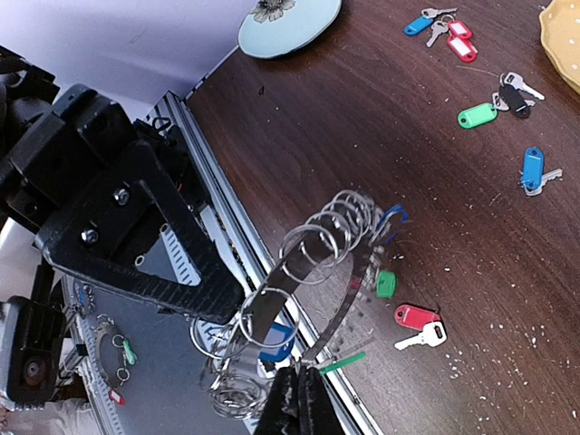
Question: If the arm reached for the image centre instead of the red-tagged key @ (x=410, y=316), which way would it be off from the red-tagged key @ (x=410, y=316), right or left?
(A) right (B) left
Answer: (B) left

Question: Suppose the image is mirrored top-to-bottom; is the green-tagged key @ (x=482, y=113) then positioned higher in it than the blue-tagged key @ (x=421, y=23)?
(A) yes (B) no
Answer: (A) yes

Question: To crop the blue-tagged key @ (x=421, y=23) out of the photo while keeping the red-tagged key @ (x=410, y=316), which edge should you trim from: bottom or top?
(A) bottom (B) top
Answer: (B) top

